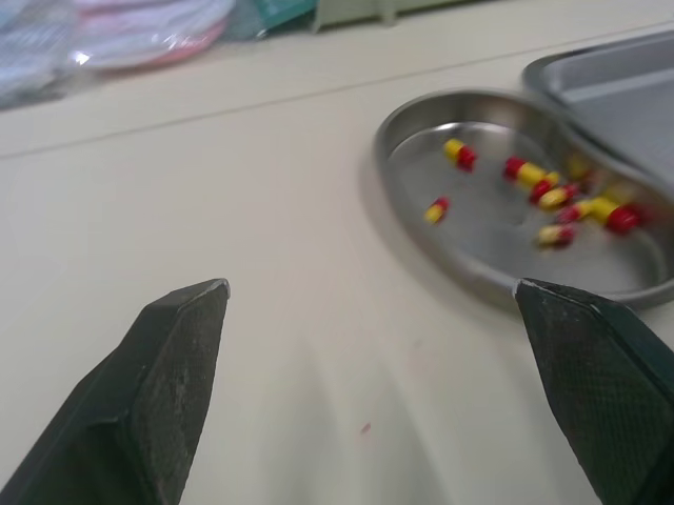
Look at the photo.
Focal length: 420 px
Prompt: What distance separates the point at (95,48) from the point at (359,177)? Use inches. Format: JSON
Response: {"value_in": 10.8}

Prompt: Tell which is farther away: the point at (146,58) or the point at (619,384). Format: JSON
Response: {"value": "point at (146,58)"}

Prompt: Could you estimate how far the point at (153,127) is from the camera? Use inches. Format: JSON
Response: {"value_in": 11.6}

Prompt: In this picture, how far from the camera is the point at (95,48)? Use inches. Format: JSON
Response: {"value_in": 13.6}

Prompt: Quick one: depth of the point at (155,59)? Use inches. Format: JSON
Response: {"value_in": 14.4}

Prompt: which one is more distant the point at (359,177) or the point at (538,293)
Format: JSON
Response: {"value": "point at (359,177)"}

